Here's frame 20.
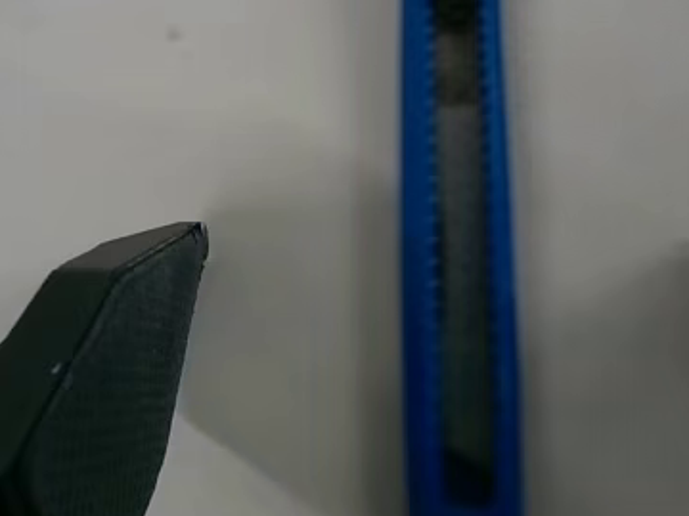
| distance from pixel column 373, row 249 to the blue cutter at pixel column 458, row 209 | 0.017 m |
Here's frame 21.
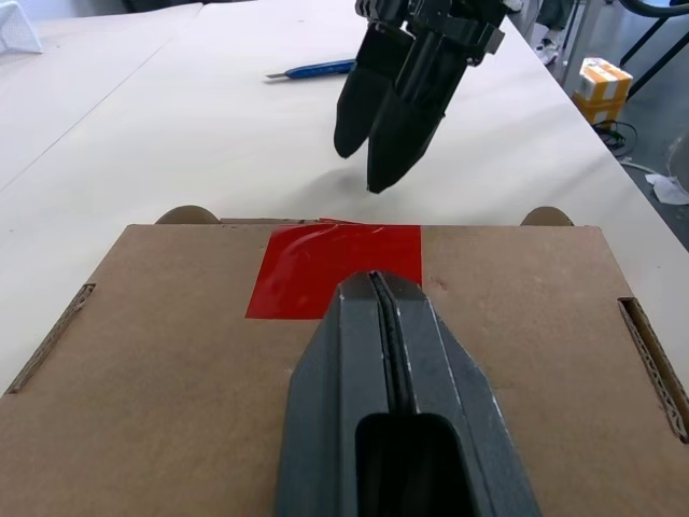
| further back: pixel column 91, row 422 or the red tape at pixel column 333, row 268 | The red tape at pixel column 333, row 268 |
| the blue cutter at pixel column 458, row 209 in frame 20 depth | 0.097 m |
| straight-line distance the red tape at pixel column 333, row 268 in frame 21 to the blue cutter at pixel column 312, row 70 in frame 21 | 0.327 m |
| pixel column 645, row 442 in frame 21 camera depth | 0.081 m |
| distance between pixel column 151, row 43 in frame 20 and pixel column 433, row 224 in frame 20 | 0.053 m |
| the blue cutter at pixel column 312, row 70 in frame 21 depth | 0.389 m |
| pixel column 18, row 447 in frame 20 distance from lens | 0.060 m |
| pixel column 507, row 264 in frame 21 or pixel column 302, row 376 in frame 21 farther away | Pixel column 507, row 264 in frame 21 |
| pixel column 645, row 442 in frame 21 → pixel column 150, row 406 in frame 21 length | 0.101 m |
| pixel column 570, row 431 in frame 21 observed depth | 0.084 m |
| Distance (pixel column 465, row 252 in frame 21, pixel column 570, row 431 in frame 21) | 0.053 m |
